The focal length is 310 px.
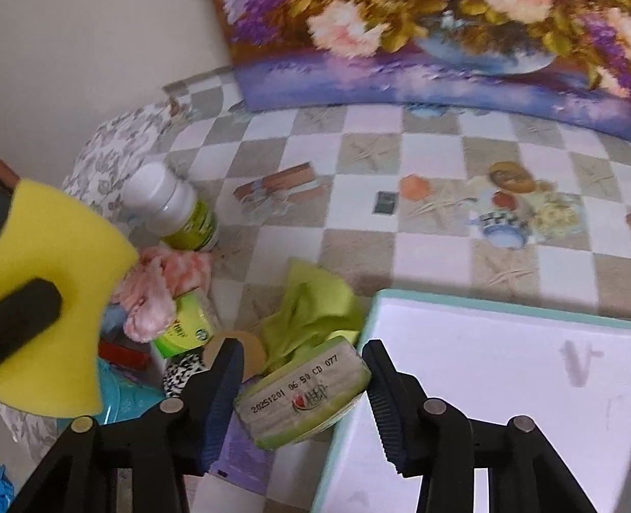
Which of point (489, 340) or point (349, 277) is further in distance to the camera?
point (349, 277)

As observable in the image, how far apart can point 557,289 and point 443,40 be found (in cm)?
27.3

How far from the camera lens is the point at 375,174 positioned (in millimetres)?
302

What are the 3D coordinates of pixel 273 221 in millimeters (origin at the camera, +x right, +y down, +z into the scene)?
(-41, -35, 310)

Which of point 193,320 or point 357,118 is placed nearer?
point 193,320

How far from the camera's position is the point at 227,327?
0.274 m

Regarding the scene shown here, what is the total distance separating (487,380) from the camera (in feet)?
0.646

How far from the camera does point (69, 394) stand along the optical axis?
0.270ft

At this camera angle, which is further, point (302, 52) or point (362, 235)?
point (302, 52)

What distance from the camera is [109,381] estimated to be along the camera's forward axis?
0.188 meters

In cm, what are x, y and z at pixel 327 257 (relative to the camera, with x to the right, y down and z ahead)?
(1.1, 0.1, 27.8)

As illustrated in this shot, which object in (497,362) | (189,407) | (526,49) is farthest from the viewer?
(526,49)

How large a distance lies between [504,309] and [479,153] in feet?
0.556

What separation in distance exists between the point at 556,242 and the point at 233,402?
0.286 meters

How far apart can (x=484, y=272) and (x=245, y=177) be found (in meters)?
0.269

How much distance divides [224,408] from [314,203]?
24.3 cm

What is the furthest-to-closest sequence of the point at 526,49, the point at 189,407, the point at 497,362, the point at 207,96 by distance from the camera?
the point at 207,96 > the point at 526,49 > the point at 497,362 > the point at 189,407

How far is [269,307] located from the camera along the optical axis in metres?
0.272

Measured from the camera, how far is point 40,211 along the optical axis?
95 mm

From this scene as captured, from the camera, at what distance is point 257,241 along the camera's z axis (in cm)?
30.5

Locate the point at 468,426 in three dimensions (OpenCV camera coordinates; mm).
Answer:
(41, 44, 66)

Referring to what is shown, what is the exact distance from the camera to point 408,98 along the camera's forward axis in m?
0.327

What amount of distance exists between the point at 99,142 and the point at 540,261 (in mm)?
778
